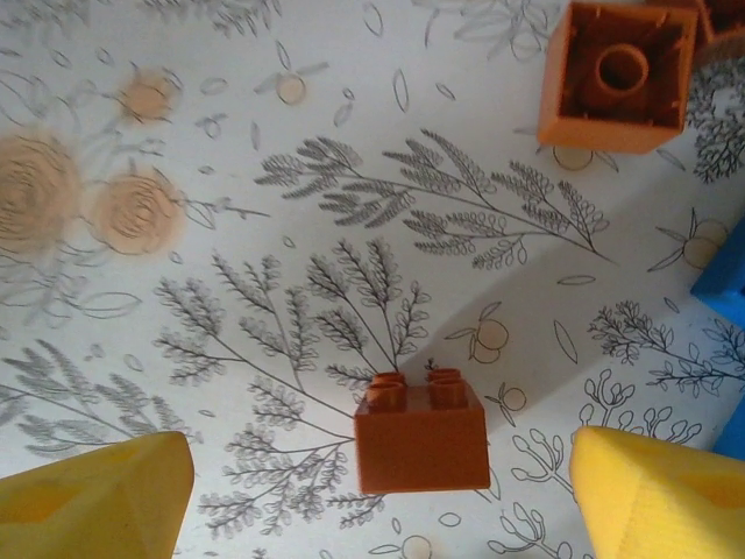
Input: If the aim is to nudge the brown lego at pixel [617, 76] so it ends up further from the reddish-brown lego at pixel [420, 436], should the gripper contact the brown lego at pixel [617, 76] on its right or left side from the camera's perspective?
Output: Left
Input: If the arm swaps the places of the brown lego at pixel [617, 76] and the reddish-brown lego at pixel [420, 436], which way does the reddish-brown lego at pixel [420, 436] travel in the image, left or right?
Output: Right
